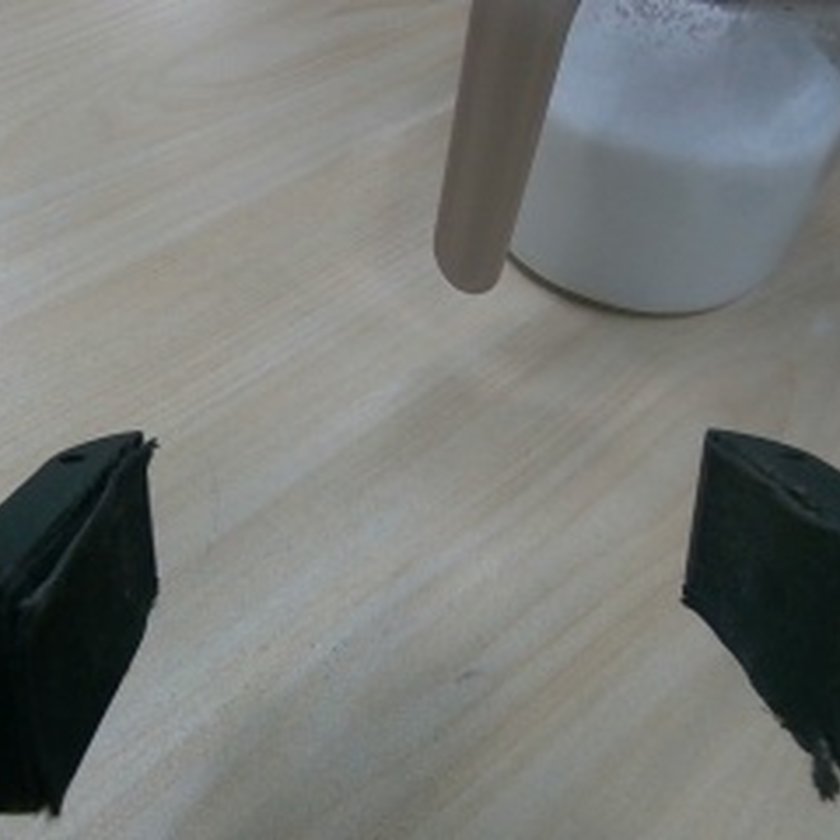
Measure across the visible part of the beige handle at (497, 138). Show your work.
Real size ~ 1.6 cm
Edge pixels: (453, 126), (533, 149)
Size in pixels = sqrt((533 - 453)**2 + (149 - 126)**2) = 83 px
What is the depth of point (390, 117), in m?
0.239
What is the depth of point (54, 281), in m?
0.192
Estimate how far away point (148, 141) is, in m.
0.229
